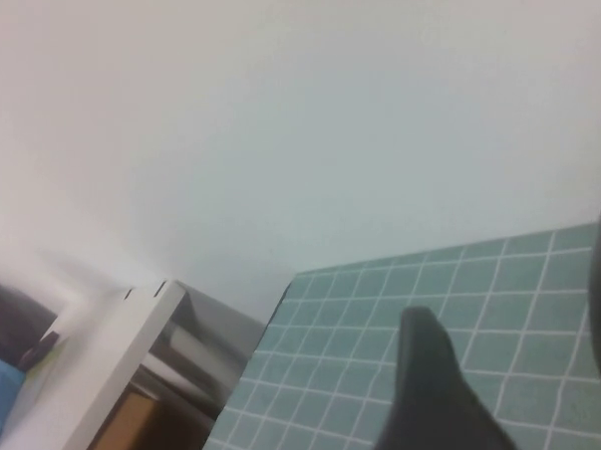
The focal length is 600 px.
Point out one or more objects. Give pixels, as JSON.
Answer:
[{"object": "pale wall", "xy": [285, 111]}]

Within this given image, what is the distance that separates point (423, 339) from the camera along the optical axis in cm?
10.0

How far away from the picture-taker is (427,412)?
0.08 metres

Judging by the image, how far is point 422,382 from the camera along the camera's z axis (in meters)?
0.09

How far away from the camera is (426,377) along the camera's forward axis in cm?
8.7

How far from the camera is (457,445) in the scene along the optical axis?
0.07 meters

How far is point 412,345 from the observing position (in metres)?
0.10
